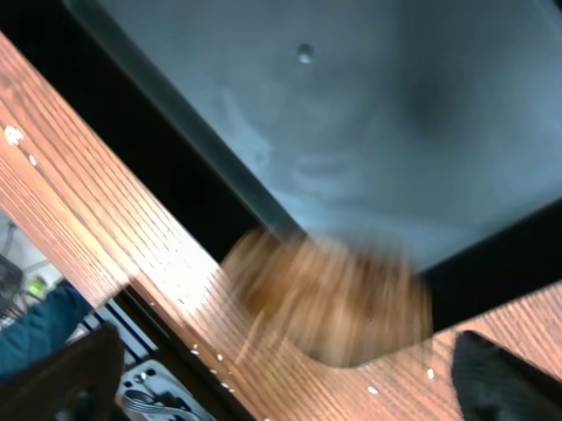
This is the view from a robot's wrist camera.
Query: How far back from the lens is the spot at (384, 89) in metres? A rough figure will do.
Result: 0.17 m
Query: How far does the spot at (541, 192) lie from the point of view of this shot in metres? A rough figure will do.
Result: 0.16 m
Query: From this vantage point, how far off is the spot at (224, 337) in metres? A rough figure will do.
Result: 0.28 m
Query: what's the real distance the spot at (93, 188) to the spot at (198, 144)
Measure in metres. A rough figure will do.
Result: 0.10 m
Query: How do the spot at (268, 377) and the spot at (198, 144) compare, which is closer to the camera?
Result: the spot at (198, 144)
